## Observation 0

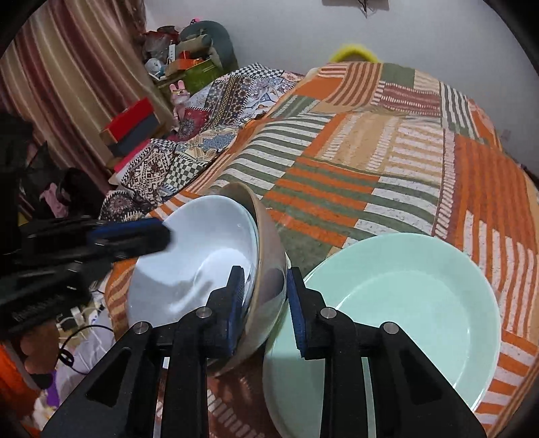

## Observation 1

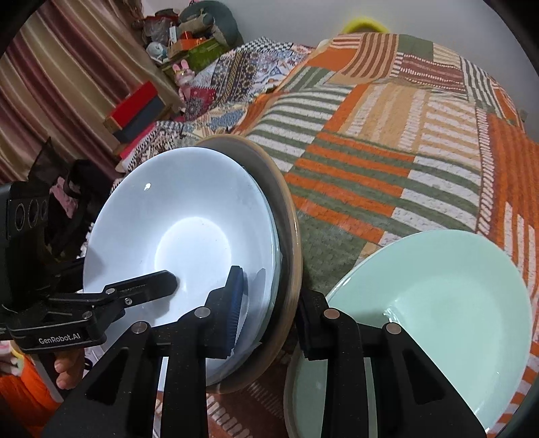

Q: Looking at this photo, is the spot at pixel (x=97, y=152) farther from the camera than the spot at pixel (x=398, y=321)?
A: yes
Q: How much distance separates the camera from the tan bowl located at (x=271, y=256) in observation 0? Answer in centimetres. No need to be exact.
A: roughly 11 cm
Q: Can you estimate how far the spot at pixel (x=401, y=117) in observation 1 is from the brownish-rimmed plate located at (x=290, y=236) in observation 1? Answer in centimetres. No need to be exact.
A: roughly 23 cm
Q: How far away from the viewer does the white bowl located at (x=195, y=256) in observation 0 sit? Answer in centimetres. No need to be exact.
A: roughly 17 cm
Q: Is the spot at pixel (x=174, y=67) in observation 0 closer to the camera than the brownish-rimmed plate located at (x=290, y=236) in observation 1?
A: no
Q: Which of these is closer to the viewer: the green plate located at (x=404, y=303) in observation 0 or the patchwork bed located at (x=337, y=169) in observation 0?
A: the green plate
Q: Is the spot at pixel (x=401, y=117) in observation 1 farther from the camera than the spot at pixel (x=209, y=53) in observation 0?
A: no
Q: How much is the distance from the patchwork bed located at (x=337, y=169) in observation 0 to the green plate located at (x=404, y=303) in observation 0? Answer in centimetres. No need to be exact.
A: roughly 18 cm
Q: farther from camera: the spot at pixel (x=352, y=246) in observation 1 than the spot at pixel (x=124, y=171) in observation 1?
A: no
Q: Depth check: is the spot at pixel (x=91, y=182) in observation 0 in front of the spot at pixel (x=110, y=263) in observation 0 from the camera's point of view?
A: no
